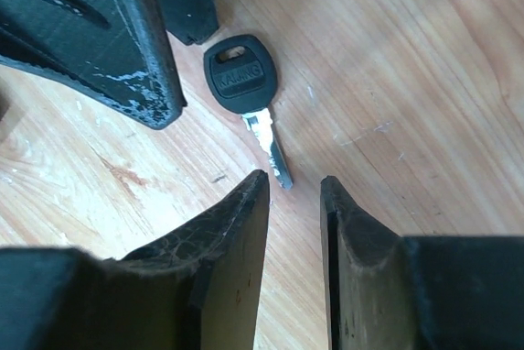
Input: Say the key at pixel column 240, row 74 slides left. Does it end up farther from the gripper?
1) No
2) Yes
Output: 2)
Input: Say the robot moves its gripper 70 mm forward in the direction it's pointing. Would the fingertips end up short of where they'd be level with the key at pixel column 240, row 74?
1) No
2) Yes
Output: 1)
